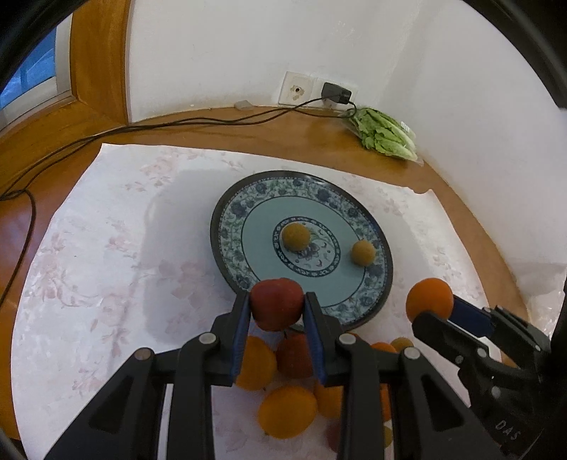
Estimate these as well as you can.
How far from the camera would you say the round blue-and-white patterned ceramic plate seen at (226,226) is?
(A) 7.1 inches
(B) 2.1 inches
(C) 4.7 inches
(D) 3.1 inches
(A) 7.1 inches
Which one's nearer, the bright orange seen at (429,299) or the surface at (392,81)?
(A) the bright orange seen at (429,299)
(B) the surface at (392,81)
(A) the bright orange seen at (429,299)
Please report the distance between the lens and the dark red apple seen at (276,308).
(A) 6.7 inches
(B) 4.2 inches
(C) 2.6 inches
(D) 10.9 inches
(B) 4.2 inches
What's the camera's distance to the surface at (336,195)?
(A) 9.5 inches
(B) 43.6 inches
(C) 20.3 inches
(A) 9.5 inches
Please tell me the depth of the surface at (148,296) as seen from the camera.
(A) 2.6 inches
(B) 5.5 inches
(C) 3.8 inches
(B) 5.5 inches
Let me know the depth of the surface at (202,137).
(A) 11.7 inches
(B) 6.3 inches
(A) 11.7 inches
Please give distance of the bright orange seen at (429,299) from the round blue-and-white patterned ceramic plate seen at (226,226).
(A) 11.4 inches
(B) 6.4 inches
(B) 6.4 inches
